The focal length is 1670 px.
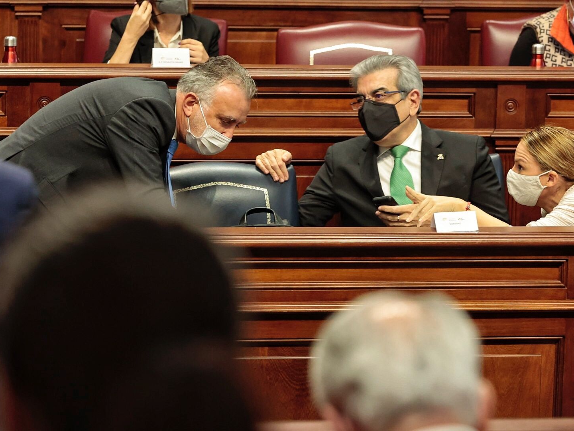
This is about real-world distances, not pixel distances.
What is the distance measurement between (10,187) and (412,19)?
24.0ft

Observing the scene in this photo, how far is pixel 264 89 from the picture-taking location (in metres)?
6.69

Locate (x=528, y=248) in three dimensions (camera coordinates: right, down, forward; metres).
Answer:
(0.60, 0.08, 4.17)

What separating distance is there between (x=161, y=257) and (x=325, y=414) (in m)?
0.34

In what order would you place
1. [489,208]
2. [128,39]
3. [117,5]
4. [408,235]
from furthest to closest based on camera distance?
1. [117,5]
2. [128,39]
3. [489,208]
4. [408,235]

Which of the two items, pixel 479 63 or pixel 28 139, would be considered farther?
pixel 479 63

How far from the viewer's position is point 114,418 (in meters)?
0.90

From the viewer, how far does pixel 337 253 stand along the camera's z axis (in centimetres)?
412

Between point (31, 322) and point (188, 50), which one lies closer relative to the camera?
point (31, 322)

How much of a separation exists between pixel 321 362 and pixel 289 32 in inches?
266

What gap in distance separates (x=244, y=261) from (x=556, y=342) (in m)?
0.82

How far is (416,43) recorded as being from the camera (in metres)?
7.94

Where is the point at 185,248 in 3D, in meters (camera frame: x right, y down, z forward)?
(-0.06, 0.02, 0.96)

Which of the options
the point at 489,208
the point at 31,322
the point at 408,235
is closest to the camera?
the point at 31,322

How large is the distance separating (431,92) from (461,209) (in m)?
1.47

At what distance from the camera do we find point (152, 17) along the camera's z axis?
7.69 m

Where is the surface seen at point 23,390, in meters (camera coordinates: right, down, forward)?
(-0.15, 0.10, 0.94)

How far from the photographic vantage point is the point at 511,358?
13.5 feet

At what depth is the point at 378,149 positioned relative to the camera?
6234 millimetres

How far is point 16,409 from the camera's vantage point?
0.95 metres

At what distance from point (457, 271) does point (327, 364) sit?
2967 mm

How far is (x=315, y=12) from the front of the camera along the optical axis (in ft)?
30.1
